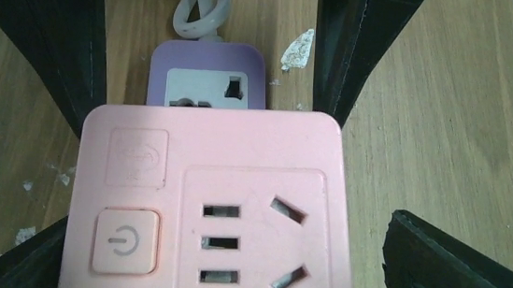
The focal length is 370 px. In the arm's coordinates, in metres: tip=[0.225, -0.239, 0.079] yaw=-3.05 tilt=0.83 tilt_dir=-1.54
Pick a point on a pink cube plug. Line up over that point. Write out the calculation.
Pink cube plug: pixel (209, 223)
Where the gripper would land: (238, 236)
Offset right in the image: about -0.007 m
Offset up in the image: about 0.002 m
Image right, in the arm's axes = (cos(yaw), sin(yaw)) = (cos(-3.05), sin(-3.05)) = (-0.996, -0.091)
Image up, in the arm's axes = (-sin(yaw), cos(yaw)) = (0.091, -0.996)
Move = offset right * image right + offset up * image up = -0.007 * (-0.996, -0.091) + 0.002 * (0.091, -0.996) = (0.007, -0.001) m
Target = tip + move = (0.225, -0.239) + (0.007, -0.001) = (0.232, -0.240) m
Distance to move = sqrt(0.007^2 + (-0.001)^2) = 0.007 m
Lined up already (within 0.02 m)? 0.007 < 0.02, so yes
